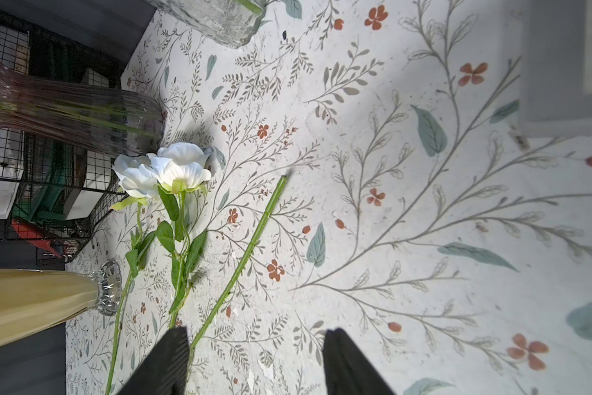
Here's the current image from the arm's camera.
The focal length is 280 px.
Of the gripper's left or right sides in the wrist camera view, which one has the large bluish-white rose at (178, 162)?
left
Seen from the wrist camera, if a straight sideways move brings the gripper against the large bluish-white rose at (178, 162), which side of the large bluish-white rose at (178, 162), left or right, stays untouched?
left
